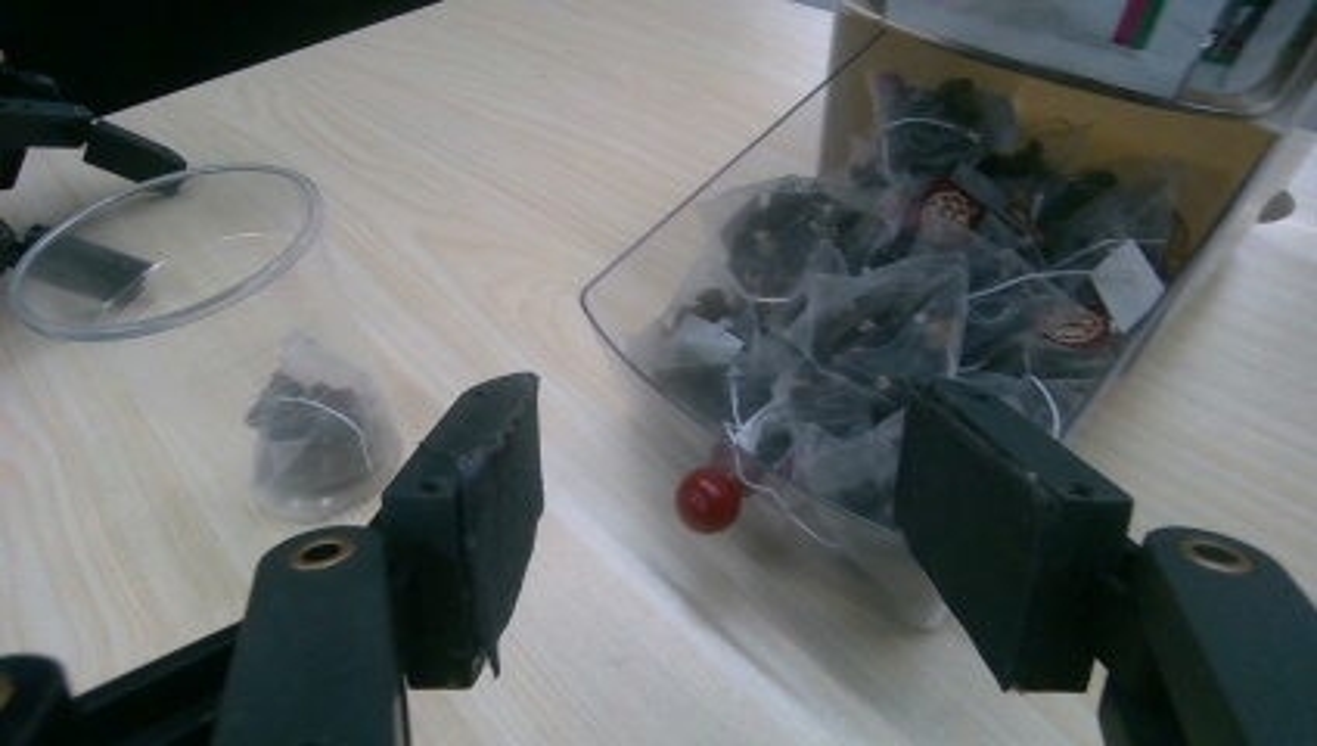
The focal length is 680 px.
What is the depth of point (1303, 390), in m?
0.232
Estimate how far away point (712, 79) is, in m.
0.420
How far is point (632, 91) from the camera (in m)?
0.412
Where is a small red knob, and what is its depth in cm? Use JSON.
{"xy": [709, 501], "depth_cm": 17.3}
